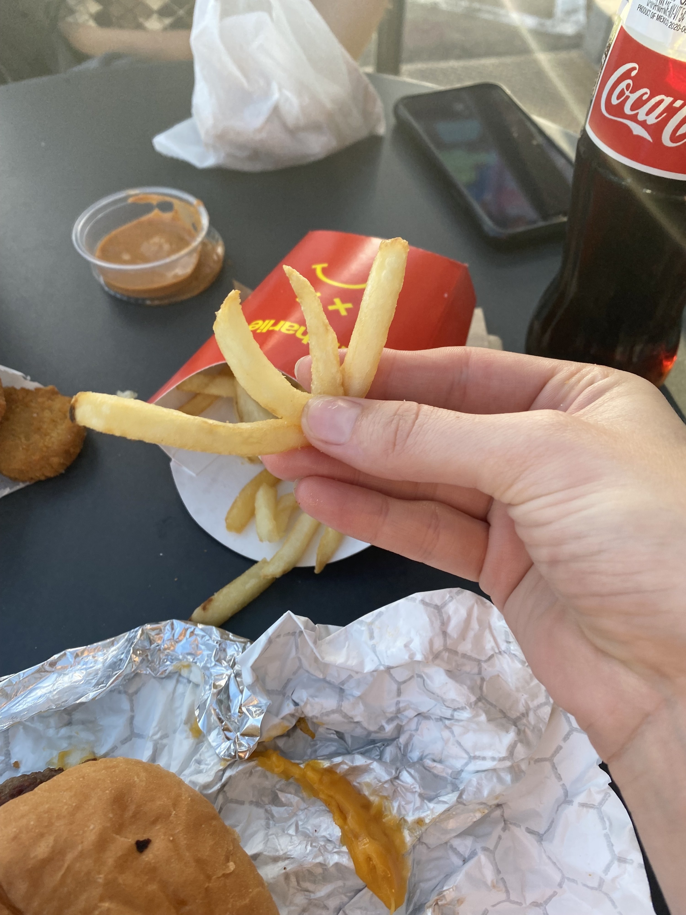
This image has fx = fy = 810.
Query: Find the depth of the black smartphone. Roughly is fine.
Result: It's roughly 17 in from the lens.
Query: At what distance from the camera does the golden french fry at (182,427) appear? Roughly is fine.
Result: Close to 8 in.
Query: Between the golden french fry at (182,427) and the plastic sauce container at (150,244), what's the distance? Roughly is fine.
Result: Just about 9 in.
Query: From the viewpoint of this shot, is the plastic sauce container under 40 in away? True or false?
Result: true
